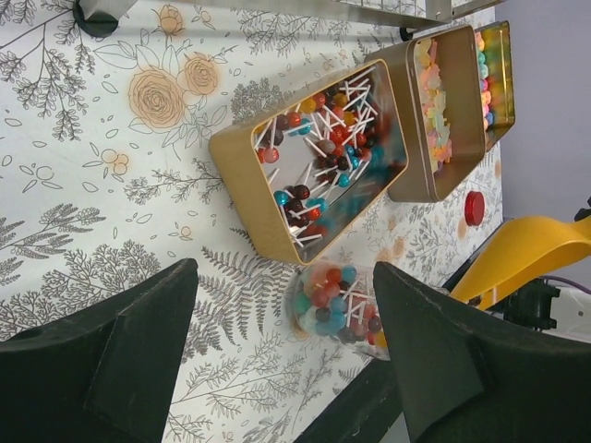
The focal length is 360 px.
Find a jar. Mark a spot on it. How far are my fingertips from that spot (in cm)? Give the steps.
Where the fingertips would meet: pixel (284, 268), depth ≈ 14.9 cm
Jar: pixel (335, 306), depth ≈ 30.7 cm
Ahead = object depth - fingertip depth = 30.7 - 14.9 = 15.8 cm
Right of the fingertips ≈ 4.2 cm
Down from the fingertips ≈ 5.1 cm
Total distance = sqrt(ahead^2 + right^2 + down^2) = sqrt(15.8^2 + 4.2^2 + 5.1^2) = 17.1 cm
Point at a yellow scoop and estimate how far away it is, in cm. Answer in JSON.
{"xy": [530, 246], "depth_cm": 25.5}
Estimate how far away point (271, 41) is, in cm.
30.7
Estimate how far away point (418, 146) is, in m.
0.393
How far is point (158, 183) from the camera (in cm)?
24.7
